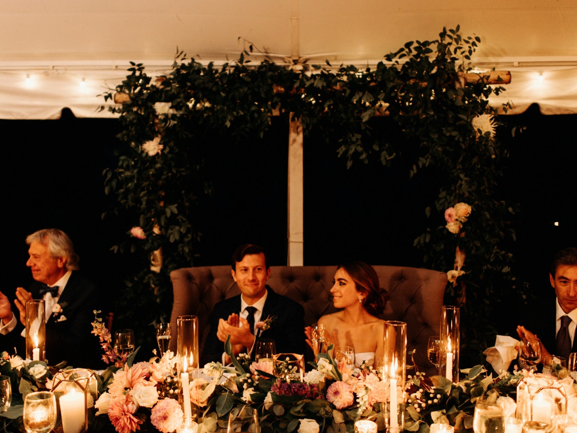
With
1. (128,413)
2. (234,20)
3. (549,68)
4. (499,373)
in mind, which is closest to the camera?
(128,413)

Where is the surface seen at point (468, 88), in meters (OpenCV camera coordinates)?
(1.25, -0.88, 3.42)

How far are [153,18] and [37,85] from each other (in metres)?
1.34

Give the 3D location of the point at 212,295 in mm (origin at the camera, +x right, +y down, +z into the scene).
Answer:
(-528, 549, 3439)

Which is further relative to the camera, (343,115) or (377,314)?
(343,115)

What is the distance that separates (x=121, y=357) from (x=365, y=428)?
1.08m

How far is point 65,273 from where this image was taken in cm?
323

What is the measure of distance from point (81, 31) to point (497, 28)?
8.42ft

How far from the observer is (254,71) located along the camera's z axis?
351cm

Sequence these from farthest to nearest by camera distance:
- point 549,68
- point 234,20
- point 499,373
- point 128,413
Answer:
point 549,68 → point 234,20 → point 499,373 → point 128,413

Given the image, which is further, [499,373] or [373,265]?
[373,265]

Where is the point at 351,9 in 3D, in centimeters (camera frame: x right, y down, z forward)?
(36, -116, 278)

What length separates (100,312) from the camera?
2.80 m

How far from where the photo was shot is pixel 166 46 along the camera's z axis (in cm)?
338

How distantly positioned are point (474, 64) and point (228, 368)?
2761 millimetres

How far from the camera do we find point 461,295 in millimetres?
3545

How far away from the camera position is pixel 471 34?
3.22 metres

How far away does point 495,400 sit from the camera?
4.92 ft

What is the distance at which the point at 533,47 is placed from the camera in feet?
10.8

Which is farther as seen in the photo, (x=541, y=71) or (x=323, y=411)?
(x=541, y=71)

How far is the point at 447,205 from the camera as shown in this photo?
3498 mm

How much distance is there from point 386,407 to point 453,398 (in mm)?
216

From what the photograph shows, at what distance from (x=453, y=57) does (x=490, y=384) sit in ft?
8.06
